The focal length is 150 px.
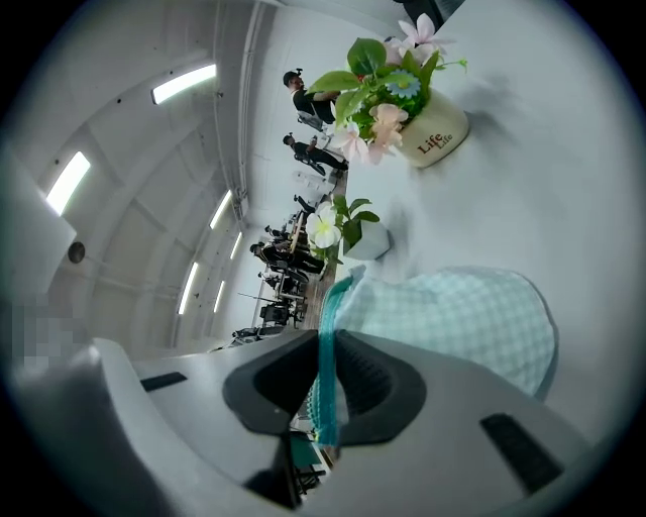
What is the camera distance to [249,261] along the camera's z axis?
5.08m

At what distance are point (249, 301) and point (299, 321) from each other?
7.042 feet

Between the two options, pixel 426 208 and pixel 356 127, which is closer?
pixel 356 127

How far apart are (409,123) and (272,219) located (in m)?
5.75

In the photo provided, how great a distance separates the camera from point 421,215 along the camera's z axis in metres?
0.21

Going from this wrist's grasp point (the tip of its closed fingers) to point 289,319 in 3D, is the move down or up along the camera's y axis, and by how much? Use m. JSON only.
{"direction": "down", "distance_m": 1.659}

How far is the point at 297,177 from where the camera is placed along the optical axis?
13.855ft

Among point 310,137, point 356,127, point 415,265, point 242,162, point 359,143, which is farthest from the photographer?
point 242,162

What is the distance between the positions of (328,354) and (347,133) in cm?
25.5

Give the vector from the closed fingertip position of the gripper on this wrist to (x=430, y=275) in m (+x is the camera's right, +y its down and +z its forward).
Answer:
(0.136, -0.030, 0.063)

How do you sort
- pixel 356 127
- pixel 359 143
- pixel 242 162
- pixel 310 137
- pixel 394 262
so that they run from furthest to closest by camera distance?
pixel 242 162, pixel 310 137, pixel 394 262, pixel 359 143, pixel 356 127

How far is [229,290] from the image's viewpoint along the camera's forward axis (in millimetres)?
4822

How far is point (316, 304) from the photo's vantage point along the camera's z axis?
2.94 m

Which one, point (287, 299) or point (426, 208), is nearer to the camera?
point (426, 208)

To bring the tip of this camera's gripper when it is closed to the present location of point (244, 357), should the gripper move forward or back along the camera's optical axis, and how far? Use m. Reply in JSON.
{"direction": "back", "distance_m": 0.045}

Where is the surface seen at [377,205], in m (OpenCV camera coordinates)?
(0.117, -0.123, 0.342)

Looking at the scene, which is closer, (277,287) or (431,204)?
(431,204)

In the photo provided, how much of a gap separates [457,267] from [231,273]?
19.846 feet

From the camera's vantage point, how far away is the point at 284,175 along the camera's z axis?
4.26 metres

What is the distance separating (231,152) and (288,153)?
1.52 metres

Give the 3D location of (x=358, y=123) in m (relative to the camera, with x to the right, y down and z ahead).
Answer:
(0.042, -0.178, 0.163)

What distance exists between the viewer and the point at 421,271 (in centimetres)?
18.6

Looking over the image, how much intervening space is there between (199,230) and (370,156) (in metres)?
5.01

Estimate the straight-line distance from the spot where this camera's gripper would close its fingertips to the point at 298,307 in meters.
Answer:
3.72

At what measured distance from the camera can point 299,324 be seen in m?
3.76

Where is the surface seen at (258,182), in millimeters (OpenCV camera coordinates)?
(-2277, -2486, 4513)

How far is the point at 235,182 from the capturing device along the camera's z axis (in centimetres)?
398.3
